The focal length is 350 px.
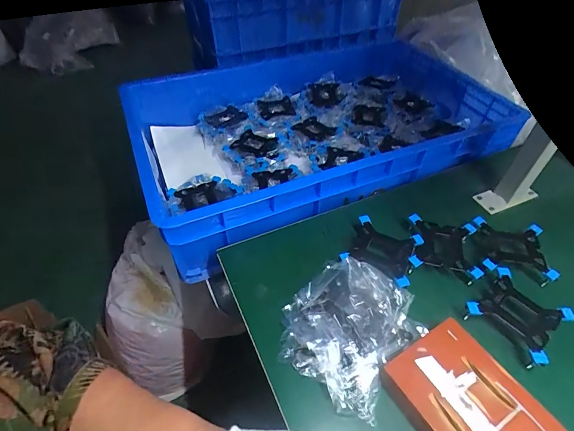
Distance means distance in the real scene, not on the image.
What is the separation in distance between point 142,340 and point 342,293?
704mm

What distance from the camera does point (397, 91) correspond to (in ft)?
2.585

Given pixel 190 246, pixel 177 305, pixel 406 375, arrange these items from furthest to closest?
pixel 177 305 → pixel 190 246 → pixel 406 375

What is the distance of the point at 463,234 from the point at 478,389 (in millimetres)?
206

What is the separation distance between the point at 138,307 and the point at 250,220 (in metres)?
0.593

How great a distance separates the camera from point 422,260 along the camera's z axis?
44.3cm

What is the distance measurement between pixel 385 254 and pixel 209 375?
654 millimetres

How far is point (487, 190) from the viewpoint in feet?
1.845

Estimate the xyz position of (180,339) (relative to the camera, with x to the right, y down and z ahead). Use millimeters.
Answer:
(-276, 322, 906)

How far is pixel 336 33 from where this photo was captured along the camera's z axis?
1.070 metres

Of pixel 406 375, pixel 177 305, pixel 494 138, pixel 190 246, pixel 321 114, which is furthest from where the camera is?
pixel 177 305

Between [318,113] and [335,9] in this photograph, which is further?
[335,9]

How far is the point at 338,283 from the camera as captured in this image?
0.429 m

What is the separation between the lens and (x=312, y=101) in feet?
2.448

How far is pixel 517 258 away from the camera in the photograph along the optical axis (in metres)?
0.448

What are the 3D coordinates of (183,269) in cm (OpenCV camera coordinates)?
(-15.2, 7.9, 51.2)

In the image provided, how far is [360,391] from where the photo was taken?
1.153 ft

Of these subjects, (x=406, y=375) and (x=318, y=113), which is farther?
(x=318, y=113)

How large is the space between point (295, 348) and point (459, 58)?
71.4 centimetres

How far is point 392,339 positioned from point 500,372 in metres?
0.104

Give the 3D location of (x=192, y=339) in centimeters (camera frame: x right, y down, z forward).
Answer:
(-24.3, 32.0, 89.8)

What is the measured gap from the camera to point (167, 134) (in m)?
0.716

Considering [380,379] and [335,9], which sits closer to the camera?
[380,379]
